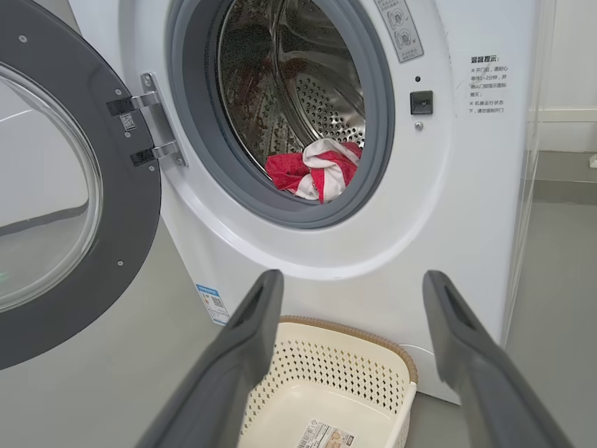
| the point at (101, 403) distance to camera | 70.7 centimeters. |
| more distant of the point at (100, 401) / the point at (424, 96) | The point at (100, 401). |
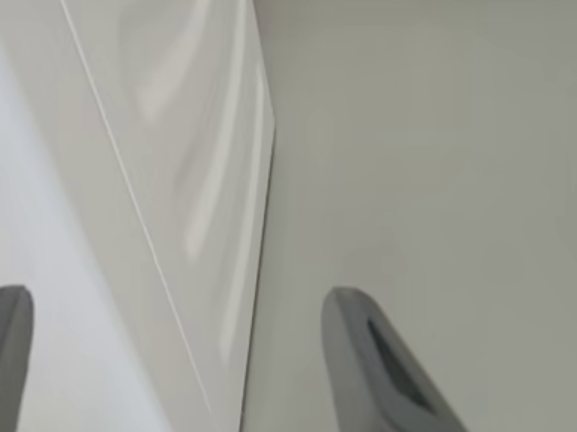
| the point at (58, 195) distance to camera | 24.8 centimeters. |
| more distant of the point at (446, 180) / the point at (0, 204) | The point at (446, 180). |
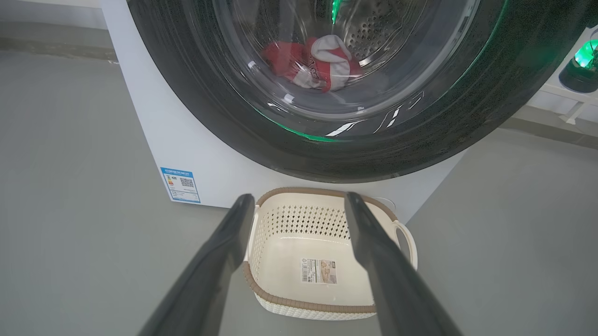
| the point at (243, 186) distance to camera | 50.2 centimeters. |
| more distant of the point at (83, 31) / the point at (153, 262) | The point at (83, 31). |
